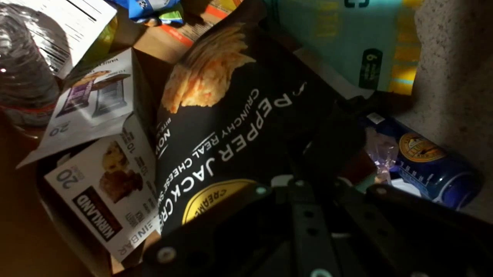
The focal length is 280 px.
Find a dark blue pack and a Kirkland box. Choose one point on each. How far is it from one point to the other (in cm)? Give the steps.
Dark blue pack: pixel (427, 161), depth ≈ 54.6 cm
Kirkland box: pixel (107, 192), depth ≈ 23.5 cm
Gap across the image ≈ 46.2 cm
Depth gap = 54.6 − 23.5 = 31.1 cm
Distance = √(gap across the image² + depth gap²) = √(46.2² + 31.1²) = 55.7 cm
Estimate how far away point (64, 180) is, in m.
0.21
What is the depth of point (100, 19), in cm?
33.0
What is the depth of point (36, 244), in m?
0.30
